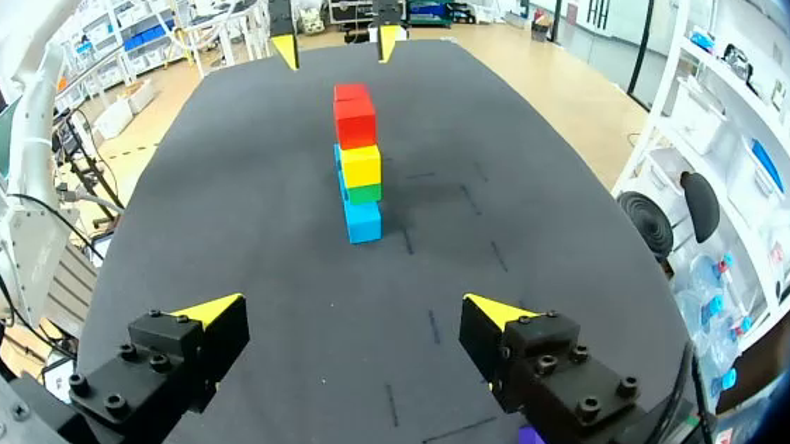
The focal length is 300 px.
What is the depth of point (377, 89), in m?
0.508
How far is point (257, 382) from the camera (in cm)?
19.0
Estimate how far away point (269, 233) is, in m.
0.296
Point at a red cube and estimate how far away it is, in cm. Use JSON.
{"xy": [353, 114], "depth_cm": 22.1}
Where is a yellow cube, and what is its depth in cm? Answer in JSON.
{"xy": [360, 162], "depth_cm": 23.4}
